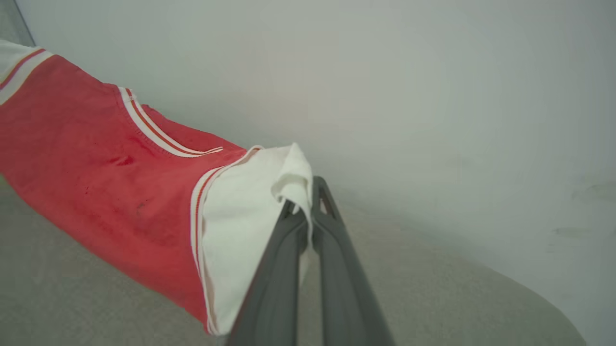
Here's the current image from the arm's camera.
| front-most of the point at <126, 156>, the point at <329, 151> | The point at <126, 156>. |
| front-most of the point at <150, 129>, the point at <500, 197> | The point at <150, 129>. |
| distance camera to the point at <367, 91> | 0.38 metres. |
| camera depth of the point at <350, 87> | 0.38 metres. |
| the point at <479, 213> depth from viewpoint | 0.42 metres. |
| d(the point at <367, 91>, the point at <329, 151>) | 0.13 metres. |
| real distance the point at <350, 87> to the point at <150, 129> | 0.29 metres. |
